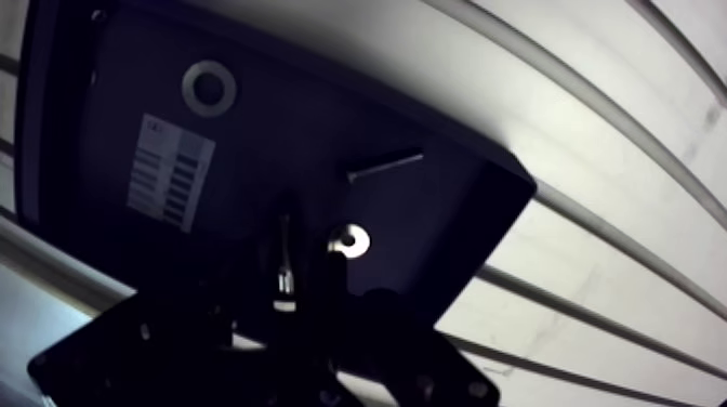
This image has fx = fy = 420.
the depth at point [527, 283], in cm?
~21 centimetres.
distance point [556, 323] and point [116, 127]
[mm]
~255 millimetres.
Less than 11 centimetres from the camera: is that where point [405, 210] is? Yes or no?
No.
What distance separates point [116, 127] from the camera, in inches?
~6 inches.
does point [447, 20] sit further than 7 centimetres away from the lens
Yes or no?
Yes.
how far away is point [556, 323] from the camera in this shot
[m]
~0.22 metres.
